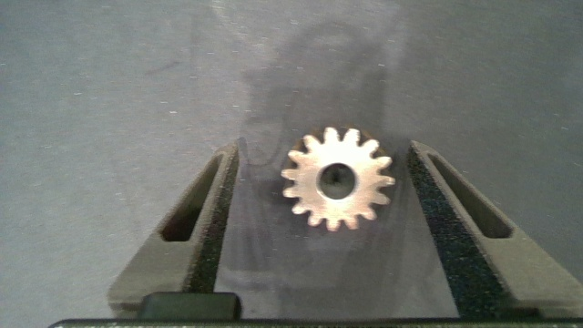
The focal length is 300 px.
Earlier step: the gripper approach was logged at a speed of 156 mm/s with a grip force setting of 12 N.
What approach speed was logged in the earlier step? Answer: The logged approach speed was 156 mm/s.
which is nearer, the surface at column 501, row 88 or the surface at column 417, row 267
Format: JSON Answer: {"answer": "surface at column 501, row 88"}
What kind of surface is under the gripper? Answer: It is a smooth, dark grey surface with some small light specks and faint marks.
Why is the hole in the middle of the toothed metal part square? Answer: The hole in the middle is actually round, not square.
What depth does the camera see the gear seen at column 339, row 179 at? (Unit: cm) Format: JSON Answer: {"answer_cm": 12.2}
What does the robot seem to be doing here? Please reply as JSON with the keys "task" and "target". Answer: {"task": "lining up the gripper, apparently to pick up or having just placed a part", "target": "small metal gear"}
